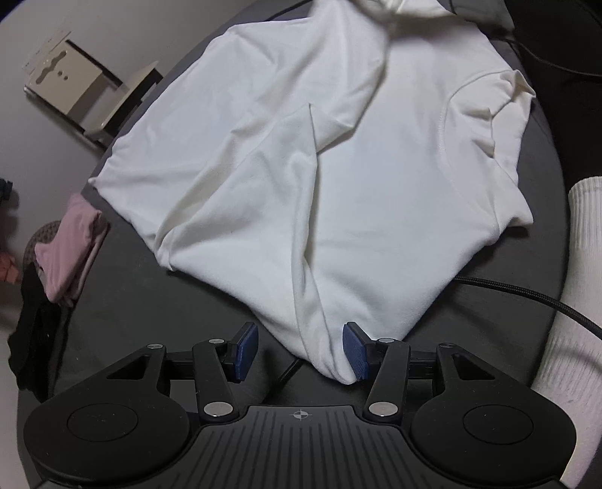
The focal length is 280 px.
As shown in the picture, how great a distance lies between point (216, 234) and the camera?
228 mm

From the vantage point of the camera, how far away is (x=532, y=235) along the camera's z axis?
150 millimetres

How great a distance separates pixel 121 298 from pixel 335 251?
24.3 cm

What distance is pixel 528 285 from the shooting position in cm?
14.2

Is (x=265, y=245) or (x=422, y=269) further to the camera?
(x=265, y=245)

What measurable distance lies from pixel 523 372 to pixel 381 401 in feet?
0.451

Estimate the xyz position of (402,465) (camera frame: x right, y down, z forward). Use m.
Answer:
(0.020, 0.041, 0.043)

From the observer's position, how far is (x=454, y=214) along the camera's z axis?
16.6 cm

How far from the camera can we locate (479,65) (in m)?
0.197

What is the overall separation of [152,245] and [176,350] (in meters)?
0.113

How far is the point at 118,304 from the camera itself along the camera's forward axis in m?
0.265

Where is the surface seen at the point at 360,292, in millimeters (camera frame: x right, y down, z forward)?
(37, 19, 173)

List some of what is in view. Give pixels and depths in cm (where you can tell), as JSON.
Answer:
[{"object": "white T-shirt", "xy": [320, 158], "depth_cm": 22.0}, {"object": "black cable", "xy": [528, 294]}, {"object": "white sock", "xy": [567, 323]}]

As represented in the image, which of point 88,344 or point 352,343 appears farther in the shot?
point 88,344

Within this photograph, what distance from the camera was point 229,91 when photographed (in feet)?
1.032

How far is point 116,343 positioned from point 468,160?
1.227 feet

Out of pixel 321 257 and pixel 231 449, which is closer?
pixel 231 449

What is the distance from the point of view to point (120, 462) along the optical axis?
3.7 centimetres
